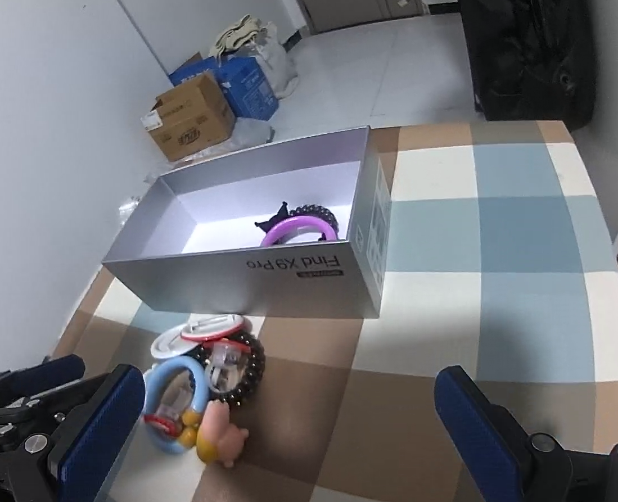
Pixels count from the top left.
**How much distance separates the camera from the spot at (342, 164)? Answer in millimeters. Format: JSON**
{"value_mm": 228}

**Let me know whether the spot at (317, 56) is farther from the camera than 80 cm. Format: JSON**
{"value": true}

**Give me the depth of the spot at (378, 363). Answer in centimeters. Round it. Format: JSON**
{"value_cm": 17}

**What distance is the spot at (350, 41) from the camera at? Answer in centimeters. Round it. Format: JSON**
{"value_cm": 184}

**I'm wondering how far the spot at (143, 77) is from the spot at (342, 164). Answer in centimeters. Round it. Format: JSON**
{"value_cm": 126}

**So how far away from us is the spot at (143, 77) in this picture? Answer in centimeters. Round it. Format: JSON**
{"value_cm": 111}

